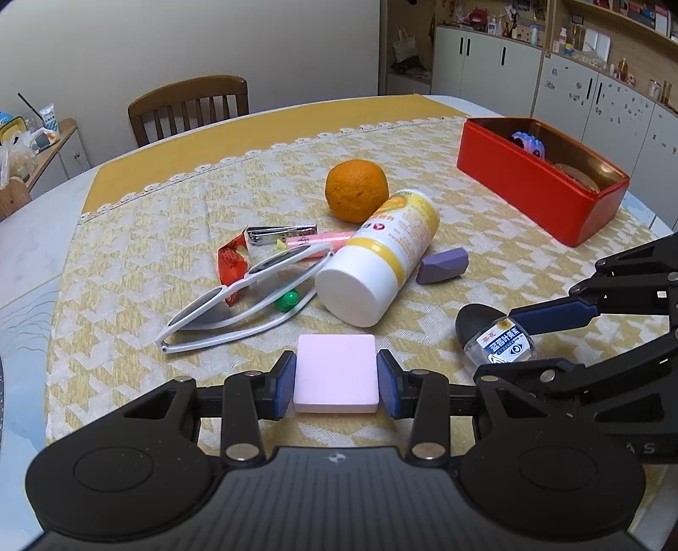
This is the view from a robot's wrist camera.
viewer distance to point (x=399, y=218) - 201 mm.
point (x=495, y=150) to point (x=305, y=398) dist - 312 mm.
point (x=495, y=150)/point (x=98, y=133) farther from lens - Point (x=98, y=133).
point (x=393, y=170) depth (from camera) - 346 mm.
